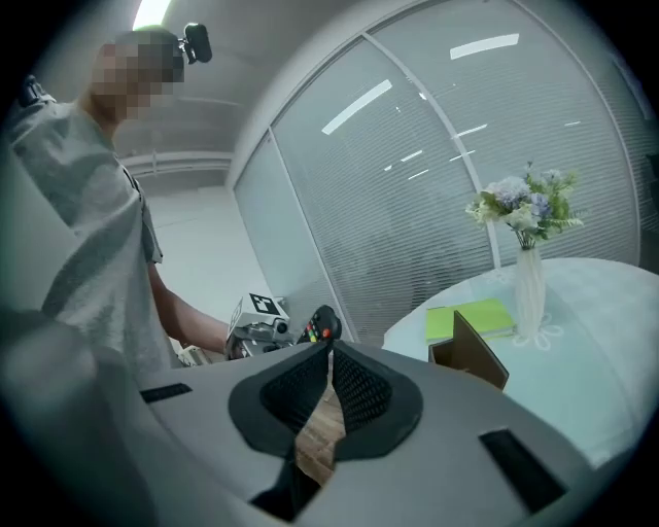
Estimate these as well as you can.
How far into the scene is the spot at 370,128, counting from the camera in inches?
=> 28.5 in.
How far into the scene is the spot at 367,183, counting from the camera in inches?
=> 33.8 in.
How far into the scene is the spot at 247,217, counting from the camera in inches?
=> 71.0 in.
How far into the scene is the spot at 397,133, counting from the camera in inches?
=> 25.7 in.
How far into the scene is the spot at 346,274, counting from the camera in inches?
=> 45.1 in.
